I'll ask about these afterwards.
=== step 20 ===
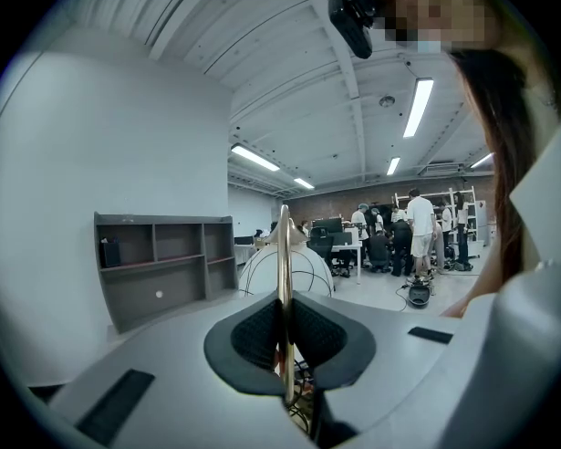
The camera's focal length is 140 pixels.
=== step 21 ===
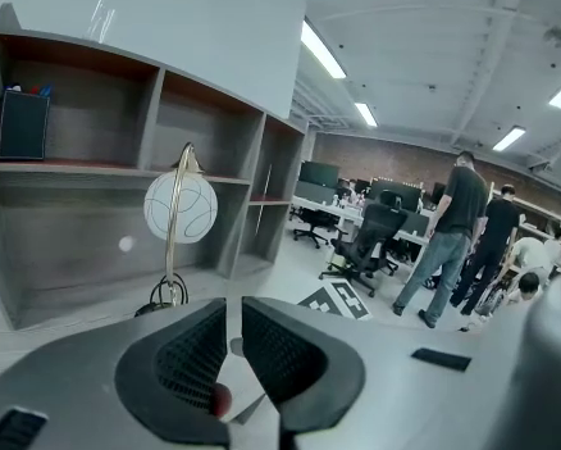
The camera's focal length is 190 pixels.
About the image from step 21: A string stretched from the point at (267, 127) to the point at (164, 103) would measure 0.37 meters.
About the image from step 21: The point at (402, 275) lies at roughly 2.84 meters from the camera.
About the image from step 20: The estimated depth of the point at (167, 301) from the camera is 0.66 meters.
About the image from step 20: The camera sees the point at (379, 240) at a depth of 2.48 meters.
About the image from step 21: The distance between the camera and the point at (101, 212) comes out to 0.33 meters.
